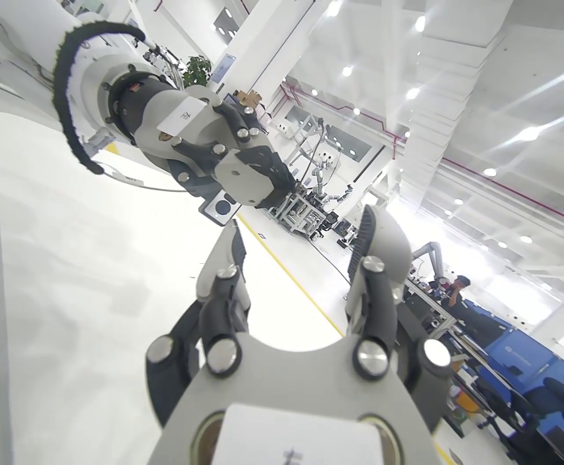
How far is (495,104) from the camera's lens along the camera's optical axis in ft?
13.07

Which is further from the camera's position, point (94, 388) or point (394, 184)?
point (394, 184)

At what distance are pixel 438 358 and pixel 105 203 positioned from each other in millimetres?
555

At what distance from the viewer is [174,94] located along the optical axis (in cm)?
16.5

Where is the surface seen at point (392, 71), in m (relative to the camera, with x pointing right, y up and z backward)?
(2.184, 3.420, -4.594)

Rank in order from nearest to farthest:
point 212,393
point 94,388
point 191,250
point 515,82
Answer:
point 212,393
point 94,388
point 191,250
point 515,82

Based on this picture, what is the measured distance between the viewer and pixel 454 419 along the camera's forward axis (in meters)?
2.18

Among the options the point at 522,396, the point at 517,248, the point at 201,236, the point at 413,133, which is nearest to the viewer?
the point at 201,236

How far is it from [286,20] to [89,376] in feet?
20.27

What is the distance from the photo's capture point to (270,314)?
0.47 m

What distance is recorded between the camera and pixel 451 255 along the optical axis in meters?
6.42

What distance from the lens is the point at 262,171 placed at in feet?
0.42

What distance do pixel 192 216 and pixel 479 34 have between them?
493.3 centimetres

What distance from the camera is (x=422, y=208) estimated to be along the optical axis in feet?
23.16

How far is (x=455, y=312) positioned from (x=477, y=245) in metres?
4.83

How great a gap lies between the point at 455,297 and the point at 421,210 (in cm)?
457.0

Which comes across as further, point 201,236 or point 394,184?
point 394,184

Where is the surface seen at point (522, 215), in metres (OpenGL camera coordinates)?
(5.828, 0.053, -5.116)

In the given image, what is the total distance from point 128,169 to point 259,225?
280.0 centimetres

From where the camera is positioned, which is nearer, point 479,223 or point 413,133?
point 413,133

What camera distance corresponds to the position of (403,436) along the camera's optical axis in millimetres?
45

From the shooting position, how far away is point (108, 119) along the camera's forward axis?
17.0 cm

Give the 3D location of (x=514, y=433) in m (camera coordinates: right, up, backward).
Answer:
(2.488, -2.496, -2.211)
